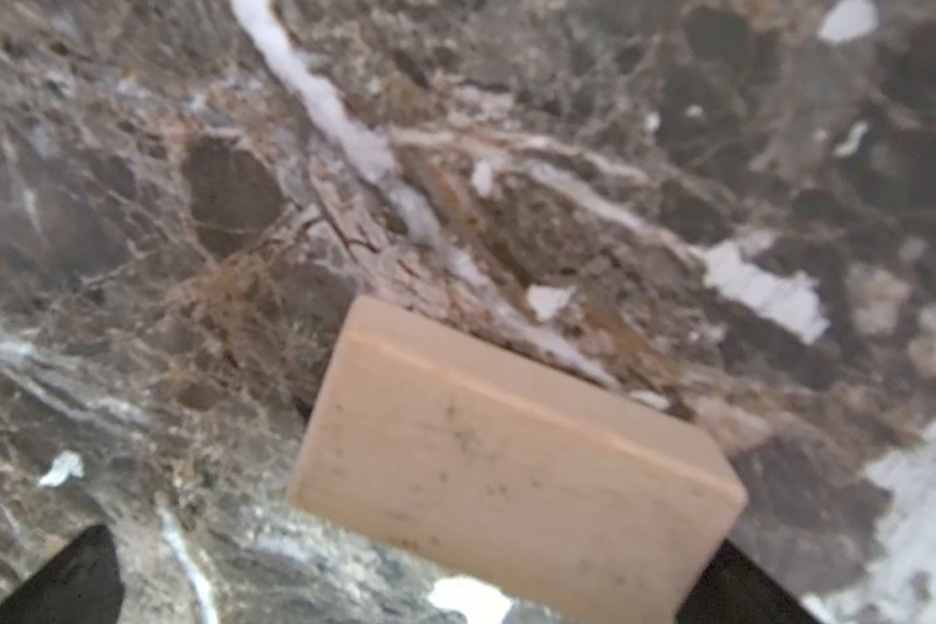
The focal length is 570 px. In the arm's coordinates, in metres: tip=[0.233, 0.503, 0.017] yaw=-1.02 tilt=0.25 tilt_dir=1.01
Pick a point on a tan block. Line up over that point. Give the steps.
Tan block: at (468, 454)
Where the gripper would land: (401, 524)
Error right in the picture ≈ 0.011 m
Error up in the picture ≈ 0.025 m
Picture right, in the arm's axes = (cos(yaw), sin(yaw)) = (cos(-1.02), sin(-1.02)) = (0.523, -0.852)
Picture up, in the arm's axes = (-sin(yaw), cos(yaw)) = (0.852, 0.523)
Move = error right * picture right + error up * picture up = 0.011 * (0.523, -0.852) + 0.025 * (0.852, 0.523) = (0.027, 0.004) m
Target = tip + move = (0.233, 0.503) + (0.027, 0.004) = (0.260, 0.507) m
Distance to move = sqrt(0.027^2 + 0.004^2) = 0.027 m
Lined up to begin with (within 0.02 m)? 0.027 >= 0.02, so no
